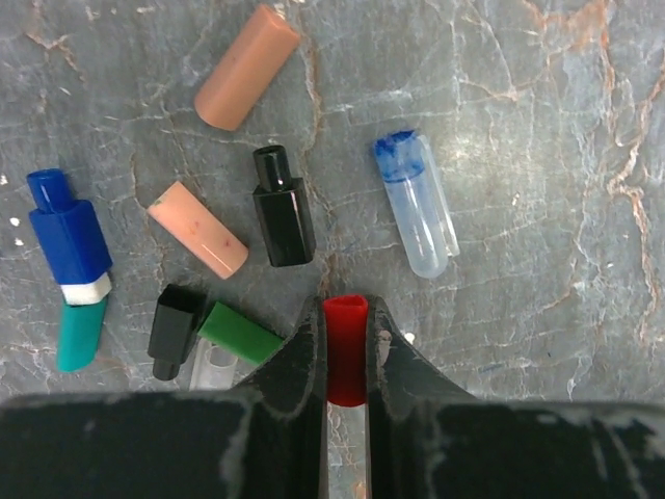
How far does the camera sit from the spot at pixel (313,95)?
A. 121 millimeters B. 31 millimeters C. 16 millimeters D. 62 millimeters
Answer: A
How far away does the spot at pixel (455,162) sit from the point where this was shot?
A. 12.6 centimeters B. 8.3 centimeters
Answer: A
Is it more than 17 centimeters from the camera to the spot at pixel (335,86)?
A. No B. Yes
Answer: A
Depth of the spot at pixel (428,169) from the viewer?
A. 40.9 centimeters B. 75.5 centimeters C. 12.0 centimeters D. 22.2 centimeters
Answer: C
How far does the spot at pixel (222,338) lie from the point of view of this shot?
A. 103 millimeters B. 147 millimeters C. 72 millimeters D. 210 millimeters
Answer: B
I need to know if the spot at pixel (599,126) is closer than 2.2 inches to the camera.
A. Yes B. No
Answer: B
